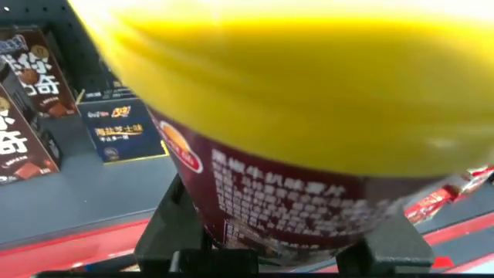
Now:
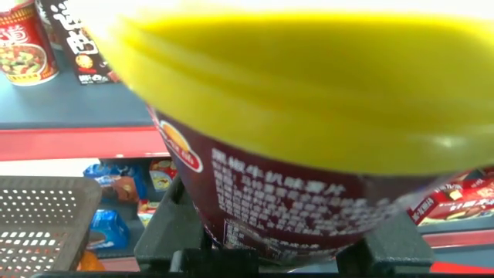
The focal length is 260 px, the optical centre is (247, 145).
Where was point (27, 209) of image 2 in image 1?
out of view
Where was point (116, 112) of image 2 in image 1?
[28, 220]
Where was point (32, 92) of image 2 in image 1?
out of view
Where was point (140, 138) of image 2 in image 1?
[59, 249]
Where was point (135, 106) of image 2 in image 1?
[52, 208]
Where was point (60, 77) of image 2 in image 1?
out of view
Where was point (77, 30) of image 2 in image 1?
out of view
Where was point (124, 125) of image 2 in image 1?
[37, 238]
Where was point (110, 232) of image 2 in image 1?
out of view
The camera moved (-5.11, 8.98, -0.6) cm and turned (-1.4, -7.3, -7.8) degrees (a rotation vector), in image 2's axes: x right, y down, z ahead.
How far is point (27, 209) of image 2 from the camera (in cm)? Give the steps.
Match in image 1: out of view, so can't triangulate
Depth by eye: about 32.6 cm
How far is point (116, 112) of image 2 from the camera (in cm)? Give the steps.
Match in image 1: (28, 220)
Lens distortion: small
With the camera's turn undone = (28, 220) rotated by (1.4, 7.3, 7.8) degrees = (74, 181)
Parallax in y = 181 - 112 = 69 px
Pixels from centre = 181 - 145 = 36 px
Depth = (focal length * move down - pixels from centre * move ahead) / parallax = (260 * 8.98 - 36 * (-0.6)) / 69 = (2334.8 - (-21.6)) / 69 = 2356.4 / 69 = 34.2 cm
